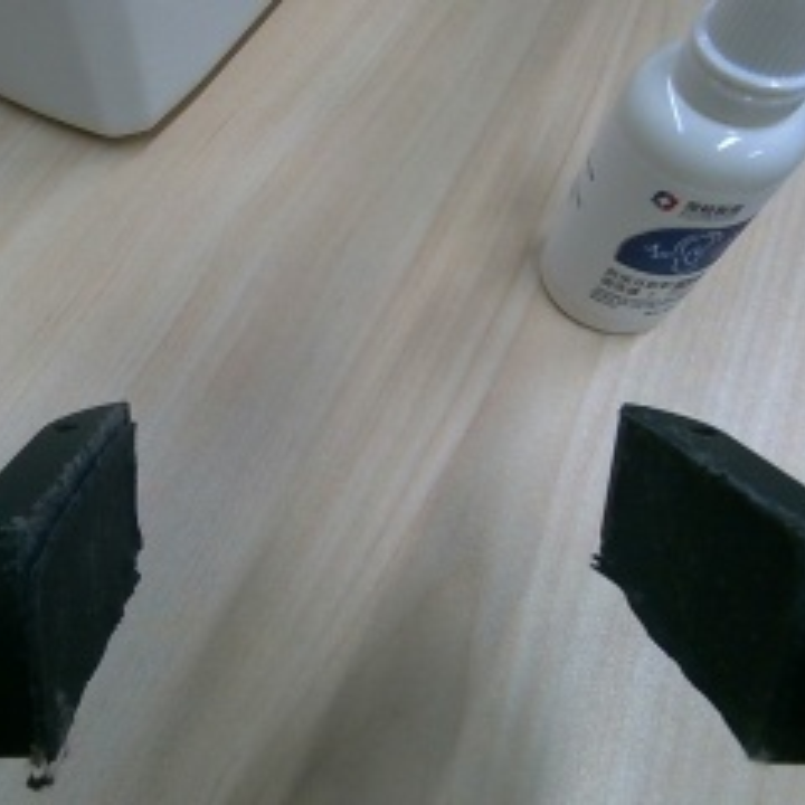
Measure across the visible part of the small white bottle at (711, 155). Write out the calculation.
Physical span ≈ 2.9 cm
Opposite edges: (629, 85), (764, 200)
Apparent span = √((764 − 629)² + (200 − 85)²) = 177 px
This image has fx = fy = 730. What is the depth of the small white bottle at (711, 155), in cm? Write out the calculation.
Distance = focal length × physical span ÷ apparent span = 730 × 2.9 ÷ 177 = 12.0 cm
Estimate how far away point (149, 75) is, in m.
0.15
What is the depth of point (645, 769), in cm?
12.5
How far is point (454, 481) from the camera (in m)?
0.14
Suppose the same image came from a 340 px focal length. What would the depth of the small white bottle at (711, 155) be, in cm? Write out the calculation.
Distance = focal length × physical span ÷ apparent span = 340 × 2.9 ÷ 177 = 5.6 cm
